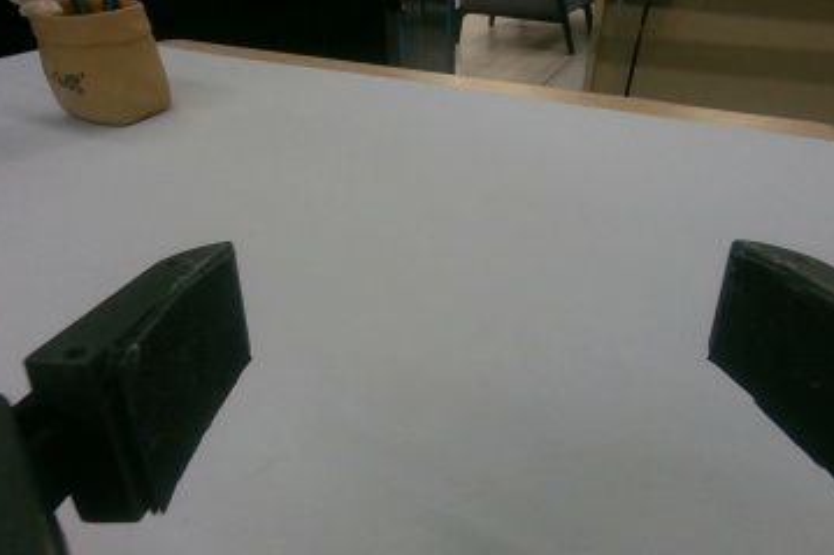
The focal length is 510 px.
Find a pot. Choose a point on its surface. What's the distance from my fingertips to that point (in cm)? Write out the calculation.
Where the fingertips would meet: pixel (483, 315), depth ≈ 11.2 cm
Pot: pixel (101, 70), depth ≈ 35.8 cm
Forward = object depth - fingertip depth = 35.8 - 11.2 = 24.6 cm
Right of the fingertips ≈ -25.4 cm
Down from the fingertips ≈ -15.7 cm
Distance = √(forward² + right² + down²) = √(24.6² + (-25.4)² + (-15.7)²) = 38.7 cm
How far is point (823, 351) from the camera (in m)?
0.071
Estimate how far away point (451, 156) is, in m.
0.334
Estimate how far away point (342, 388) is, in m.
0.180
